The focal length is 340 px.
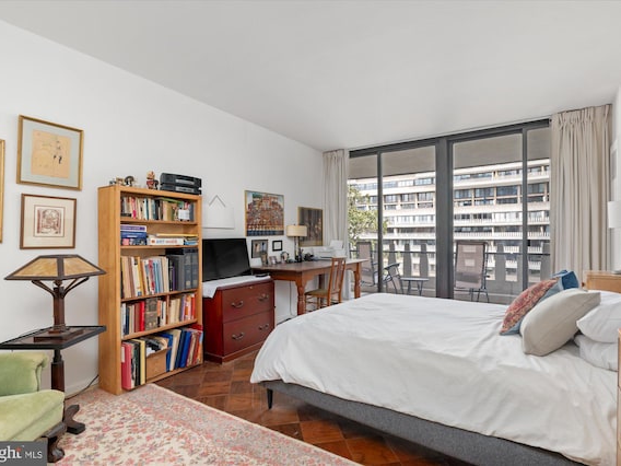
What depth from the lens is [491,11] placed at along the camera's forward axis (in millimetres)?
2114

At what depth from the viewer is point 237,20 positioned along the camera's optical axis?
2248 millimetres

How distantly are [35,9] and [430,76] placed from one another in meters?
2.90

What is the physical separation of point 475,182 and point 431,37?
273 centimetres

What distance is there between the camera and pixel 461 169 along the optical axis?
15.5 feet

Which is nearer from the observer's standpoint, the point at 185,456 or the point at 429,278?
the point at 185,456

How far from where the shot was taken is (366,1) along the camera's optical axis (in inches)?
80.8

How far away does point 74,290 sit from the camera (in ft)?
8.62

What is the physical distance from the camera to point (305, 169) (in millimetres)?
5322

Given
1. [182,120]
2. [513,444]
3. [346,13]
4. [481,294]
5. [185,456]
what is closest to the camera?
[513,444]

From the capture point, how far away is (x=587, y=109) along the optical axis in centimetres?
370

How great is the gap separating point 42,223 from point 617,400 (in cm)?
330

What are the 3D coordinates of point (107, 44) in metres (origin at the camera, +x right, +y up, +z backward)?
(-1.49, 1.39, -2.56)

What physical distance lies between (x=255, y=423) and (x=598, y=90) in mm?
4243

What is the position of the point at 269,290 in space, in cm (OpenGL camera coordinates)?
(-44, -63, -374)

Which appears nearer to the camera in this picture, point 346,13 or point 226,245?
point 346,13

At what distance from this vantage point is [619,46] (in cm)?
248

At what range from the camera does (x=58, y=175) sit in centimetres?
255

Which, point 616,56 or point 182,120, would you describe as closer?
point 616,56

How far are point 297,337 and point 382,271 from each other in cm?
344

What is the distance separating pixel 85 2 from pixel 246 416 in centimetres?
276

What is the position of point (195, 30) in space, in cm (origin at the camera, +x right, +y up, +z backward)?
(-79, 139, -236)

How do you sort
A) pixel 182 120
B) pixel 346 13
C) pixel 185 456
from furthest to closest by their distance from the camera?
pixel 182 120 > pixel 346 13 > pixel 185 456
